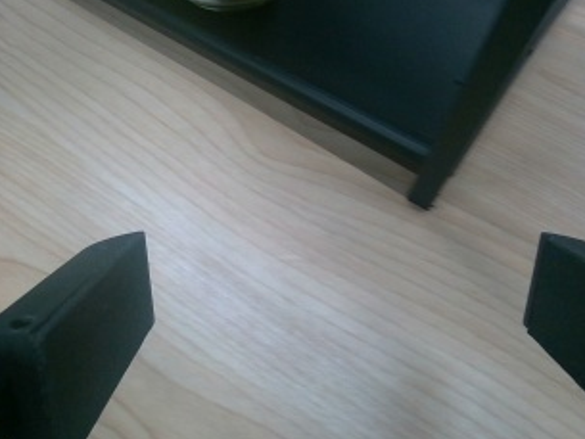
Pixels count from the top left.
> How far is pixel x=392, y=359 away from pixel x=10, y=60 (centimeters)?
Around 20.4 cm.
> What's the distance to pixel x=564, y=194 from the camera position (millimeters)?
Pixel x=564, y=194 sits about 161 mm away.
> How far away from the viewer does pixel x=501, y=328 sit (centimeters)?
Around 13.1 cm.
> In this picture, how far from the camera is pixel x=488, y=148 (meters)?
It's about 0.172 m away.
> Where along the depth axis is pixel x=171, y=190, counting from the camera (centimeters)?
Roughly 15.3 cm from the viewpoint.
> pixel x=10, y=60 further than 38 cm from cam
no
